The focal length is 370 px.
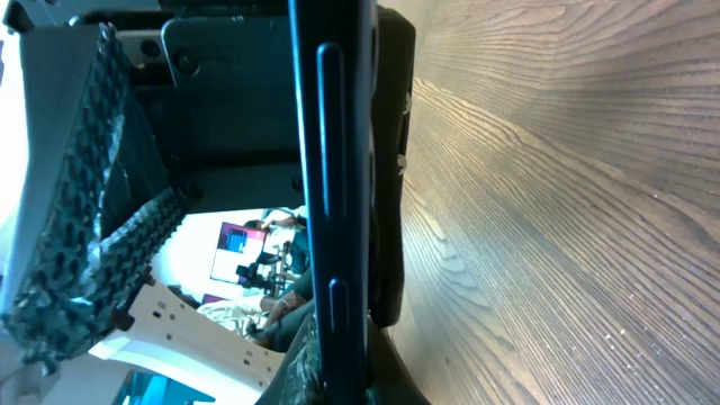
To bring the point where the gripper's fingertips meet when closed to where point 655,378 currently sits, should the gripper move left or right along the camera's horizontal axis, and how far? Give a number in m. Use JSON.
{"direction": "right", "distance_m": 0.169}

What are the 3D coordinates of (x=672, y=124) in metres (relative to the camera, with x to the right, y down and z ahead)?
(0.203, -0.049, 0.232)

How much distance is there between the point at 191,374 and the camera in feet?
1.19

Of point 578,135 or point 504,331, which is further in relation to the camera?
point 504,331

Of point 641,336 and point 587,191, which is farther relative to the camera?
point 587,191

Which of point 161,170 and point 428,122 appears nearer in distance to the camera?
point 161,170

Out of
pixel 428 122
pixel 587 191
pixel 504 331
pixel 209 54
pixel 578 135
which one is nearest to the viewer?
pixel 209 54

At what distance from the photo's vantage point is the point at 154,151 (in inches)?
4.67

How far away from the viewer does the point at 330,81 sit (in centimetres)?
4.7

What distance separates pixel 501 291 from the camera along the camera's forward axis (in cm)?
34.7

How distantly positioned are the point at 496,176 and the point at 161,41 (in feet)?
1.20

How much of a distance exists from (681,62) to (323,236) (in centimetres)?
29.8

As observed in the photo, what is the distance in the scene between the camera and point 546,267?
0.30 metres

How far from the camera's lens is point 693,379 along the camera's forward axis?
0.19 meters

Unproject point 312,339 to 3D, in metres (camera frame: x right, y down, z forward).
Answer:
(-0.009, 0.027, 0.072)

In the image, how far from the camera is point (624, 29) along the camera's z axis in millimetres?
285

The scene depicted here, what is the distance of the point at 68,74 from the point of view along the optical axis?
0.282 feet

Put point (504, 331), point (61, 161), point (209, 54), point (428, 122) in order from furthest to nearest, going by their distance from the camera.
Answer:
point (428, 122), point (504, 331), point (209, 54), point (61, 161)

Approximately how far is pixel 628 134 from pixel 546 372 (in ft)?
0.61

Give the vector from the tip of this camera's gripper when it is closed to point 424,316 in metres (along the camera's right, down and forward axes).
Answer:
(0.088, 0.115, 0.377)

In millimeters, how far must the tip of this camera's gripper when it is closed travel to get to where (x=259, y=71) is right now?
80

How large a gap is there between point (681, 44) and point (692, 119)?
0.06 m

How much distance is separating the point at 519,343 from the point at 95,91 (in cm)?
33.2

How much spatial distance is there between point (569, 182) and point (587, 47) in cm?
12.5

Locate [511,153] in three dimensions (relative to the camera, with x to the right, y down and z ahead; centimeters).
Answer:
(16.4, -5.1, 38.7)

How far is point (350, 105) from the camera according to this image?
0.05 meters

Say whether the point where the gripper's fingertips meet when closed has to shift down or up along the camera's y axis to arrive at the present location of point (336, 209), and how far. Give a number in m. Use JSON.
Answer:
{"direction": "up", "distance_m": 0.034}
